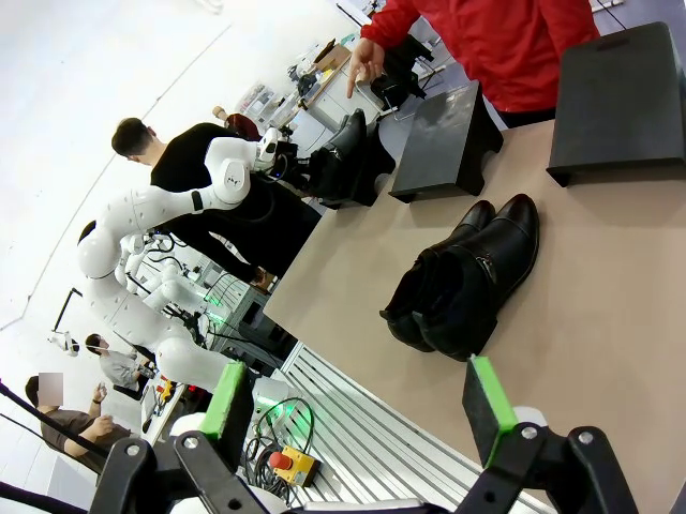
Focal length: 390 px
**Question:** From this vantage point, how far off is the point at (152, 396) in centimetres?
**Answer:** 211 cm, roughly.

**Question:** From this vantage point, how far off is the point at (515, 403) in centimetres?
**Answer:** 40 cm, roughly.

**Question:** From this vantage point, how far off is the point at (210, 298) in centimetres?
**Answer:** 245 cm, roughly.

**Question:** From this vantage point, how far off is the point at (551, 464) in centimetres?
**Answer:** 10 cm, roughly.

**Question:** From this vantage point, how far off is the point at (210, 76) in centimetres?
**Answer:** 431 cm, roughly.

**Question:** From this vantage point, how far off is the point at (521, 304) in centimetres?
**Answer:** 48 cm, roughly.

**Question:** Give me the depth of the point at (316, 119). In centimetres, please.
**Answer:** I'd say 383 cm.

**Question:** How far apart, point to point, are the point at (210, 76) and the point at (515, 403) in centimetres?
**Answer:** The distance is about 502 cm.

